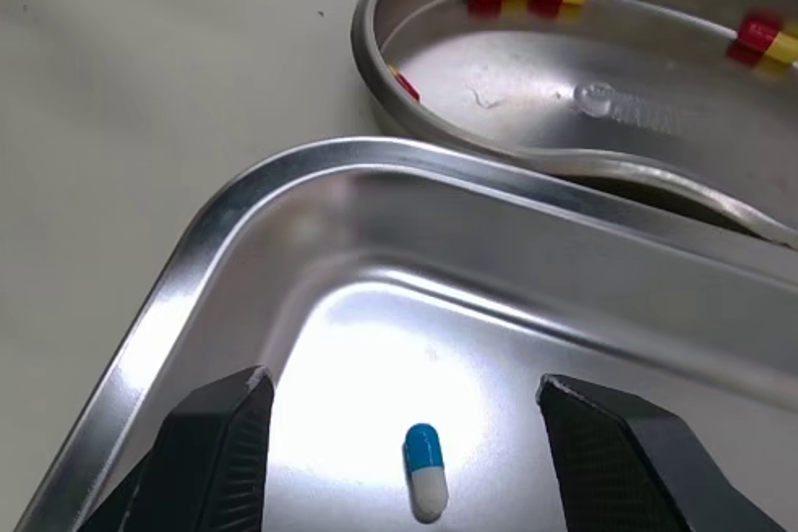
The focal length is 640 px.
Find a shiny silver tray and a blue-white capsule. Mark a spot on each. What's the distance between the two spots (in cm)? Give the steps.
Shiny silver tray: pixel (407, 281), depth ~ 15.8 cm
Blue-white capsule: pixel (425, 464), depth ~ 13.4 cm
Offset in the image plane ~ 4.1 cm
Depth offset = 15.8 - 13.4 = 2.4 cm
Total distance = sqrt(offset in the image plane**2 + depth offset**2) = sqrt(4.1**2 + 2.4**2) = 4.8 cm
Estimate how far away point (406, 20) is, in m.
0.204
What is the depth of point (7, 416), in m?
0.141
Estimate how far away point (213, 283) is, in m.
0.127
